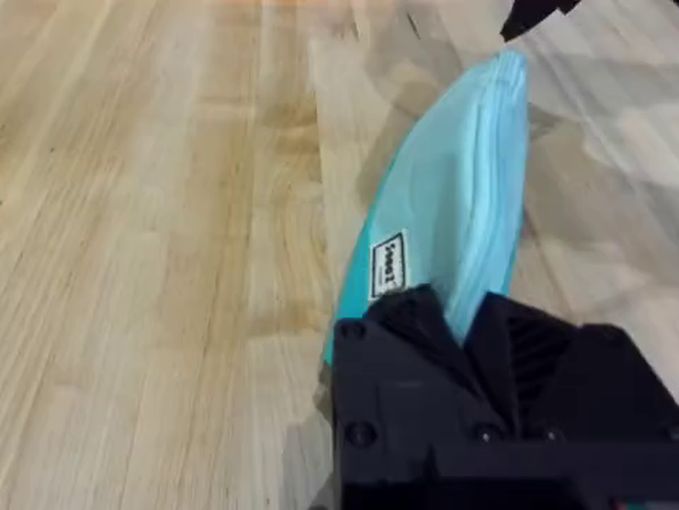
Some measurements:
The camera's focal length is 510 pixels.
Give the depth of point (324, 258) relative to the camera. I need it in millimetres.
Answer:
298 mm
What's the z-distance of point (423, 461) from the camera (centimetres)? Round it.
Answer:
12 cm
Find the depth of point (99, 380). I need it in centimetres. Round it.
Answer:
23 cm
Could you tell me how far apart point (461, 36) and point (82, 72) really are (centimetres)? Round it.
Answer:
35 cm
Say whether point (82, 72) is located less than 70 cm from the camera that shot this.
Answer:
yes
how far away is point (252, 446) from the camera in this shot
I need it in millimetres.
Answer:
222 mm
